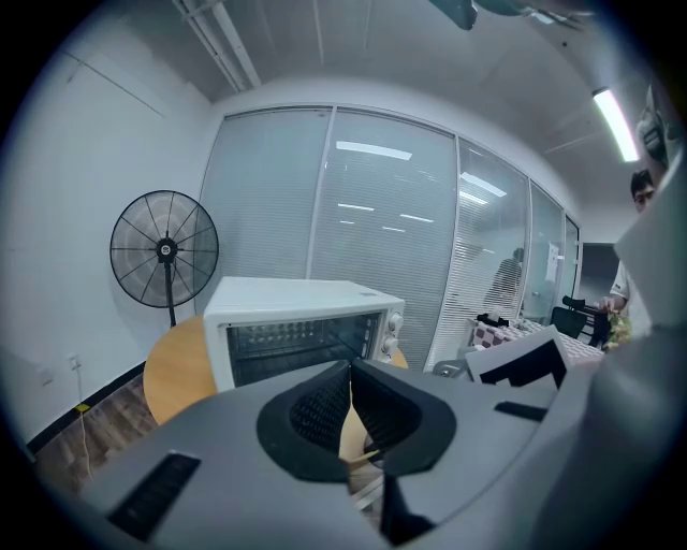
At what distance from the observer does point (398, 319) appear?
37.3 centimetres

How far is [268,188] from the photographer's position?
1.048 metres

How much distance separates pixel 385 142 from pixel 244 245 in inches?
52.49

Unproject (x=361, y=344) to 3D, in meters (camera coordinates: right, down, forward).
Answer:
(0.043, 0.183, 0.417)

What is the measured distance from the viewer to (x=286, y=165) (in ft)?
3.369

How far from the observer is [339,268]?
44.18 inches

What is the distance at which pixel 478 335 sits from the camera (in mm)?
1016

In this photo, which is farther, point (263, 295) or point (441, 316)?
point (441, 316)

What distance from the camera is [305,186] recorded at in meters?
1.050

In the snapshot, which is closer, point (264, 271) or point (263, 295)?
point (263, 295)

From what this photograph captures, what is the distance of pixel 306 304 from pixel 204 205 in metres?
1.508

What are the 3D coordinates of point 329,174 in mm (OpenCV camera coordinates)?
(-114, -727, 1038)

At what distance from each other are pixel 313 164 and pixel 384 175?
1.701ft

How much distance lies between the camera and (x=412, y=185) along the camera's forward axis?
1052 mm

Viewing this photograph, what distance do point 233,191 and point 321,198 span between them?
72.4 centimetres

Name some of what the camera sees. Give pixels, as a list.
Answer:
- microwave [301, 323]

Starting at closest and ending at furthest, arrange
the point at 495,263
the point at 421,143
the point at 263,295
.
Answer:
the point at 263,295
the point at 421,143
the point at 495,263

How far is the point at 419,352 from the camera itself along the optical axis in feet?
3.995
